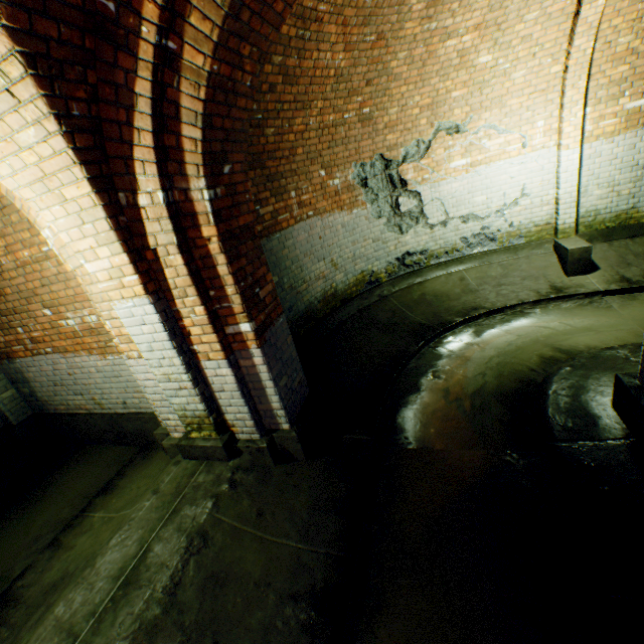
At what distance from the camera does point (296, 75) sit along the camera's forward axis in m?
4.05

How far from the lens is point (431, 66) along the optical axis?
5.04m

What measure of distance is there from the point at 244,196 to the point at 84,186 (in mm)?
1206

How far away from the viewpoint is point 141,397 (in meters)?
4.43

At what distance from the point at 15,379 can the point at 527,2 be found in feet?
31.0

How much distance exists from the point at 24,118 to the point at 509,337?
5.78m

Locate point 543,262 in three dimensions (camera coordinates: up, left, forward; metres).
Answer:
(1.17, -4.33, 6.28)

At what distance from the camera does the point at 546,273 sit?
6102 mm

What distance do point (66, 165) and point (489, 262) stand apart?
690cm

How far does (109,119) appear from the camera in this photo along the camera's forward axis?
7.37ft

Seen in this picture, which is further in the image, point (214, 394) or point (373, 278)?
point (373, 278)

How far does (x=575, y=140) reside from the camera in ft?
17.9

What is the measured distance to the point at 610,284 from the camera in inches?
211

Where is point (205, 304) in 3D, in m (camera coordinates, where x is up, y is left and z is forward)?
(0.16, 1.03, 2.85)

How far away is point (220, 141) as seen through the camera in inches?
99.0

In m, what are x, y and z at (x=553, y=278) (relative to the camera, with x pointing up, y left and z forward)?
(0.81, -4.29, 5.95)

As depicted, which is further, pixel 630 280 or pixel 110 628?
pixel 630 280

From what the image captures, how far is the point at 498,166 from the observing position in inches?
237

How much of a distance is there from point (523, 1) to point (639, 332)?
4801 mm

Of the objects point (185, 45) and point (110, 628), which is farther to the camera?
point (110, 628)

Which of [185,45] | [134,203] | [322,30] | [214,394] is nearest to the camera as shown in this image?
[185,45]

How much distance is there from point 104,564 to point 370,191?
6086 mm

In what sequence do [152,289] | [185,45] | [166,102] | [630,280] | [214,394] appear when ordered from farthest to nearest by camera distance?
1. [630,280]
2. [214,394]
3. [152,289]
4. [166,102]
5. [185,45]
